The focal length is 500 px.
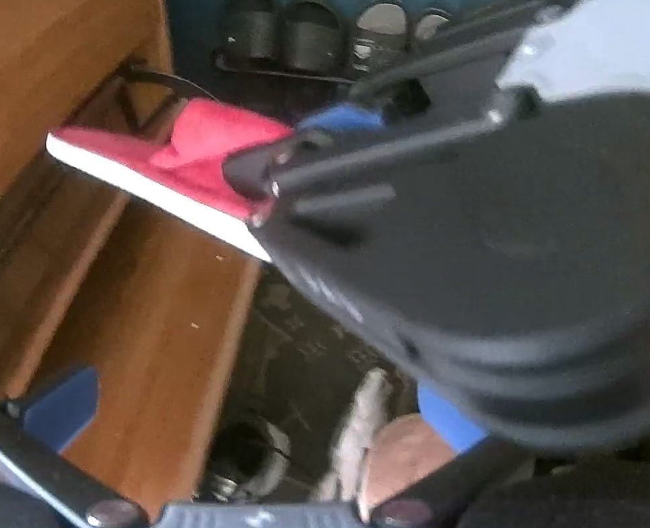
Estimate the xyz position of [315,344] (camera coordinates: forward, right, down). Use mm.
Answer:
(716, -13, 118)

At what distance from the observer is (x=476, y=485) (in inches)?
2.72

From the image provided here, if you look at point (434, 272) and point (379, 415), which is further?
point (379, 415)

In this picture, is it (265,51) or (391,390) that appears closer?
(391,390)

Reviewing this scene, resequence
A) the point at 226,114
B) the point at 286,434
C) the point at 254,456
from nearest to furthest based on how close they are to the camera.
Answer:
the point at 226,114, the point at 254,456, the point at 286,434

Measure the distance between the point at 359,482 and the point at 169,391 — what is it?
0.753 feet

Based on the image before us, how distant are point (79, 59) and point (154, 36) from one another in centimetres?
21.3

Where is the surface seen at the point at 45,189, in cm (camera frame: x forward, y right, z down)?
(52.3, -33.6, -9.0)

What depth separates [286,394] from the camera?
65.8 cm

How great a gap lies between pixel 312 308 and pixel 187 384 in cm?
35.6

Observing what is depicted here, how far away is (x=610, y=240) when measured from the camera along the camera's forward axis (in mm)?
45

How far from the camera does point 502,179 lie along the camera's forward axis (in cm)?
6.0

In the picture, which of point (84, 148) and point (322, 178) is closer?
point (322, 178)

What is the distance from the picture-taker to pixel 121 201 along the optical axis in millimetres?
489

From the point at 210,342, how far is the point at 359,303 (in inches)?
15.91

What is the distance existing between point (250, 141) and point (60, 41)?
0.33 metres

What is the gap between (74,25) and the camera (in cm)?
37.8

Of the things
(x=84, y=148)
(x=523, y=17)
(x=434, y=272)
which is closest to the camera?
(x=434, y=272)

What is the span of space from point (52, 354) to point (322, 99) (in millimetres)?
663

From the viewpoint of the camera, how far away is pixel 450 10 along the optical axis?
0.78 meters

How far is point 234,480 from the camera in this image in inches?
18.93

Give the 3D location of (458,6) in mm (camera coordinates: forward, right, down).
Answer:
(773, 253, -450)

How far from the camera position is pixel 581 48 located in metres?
0.07
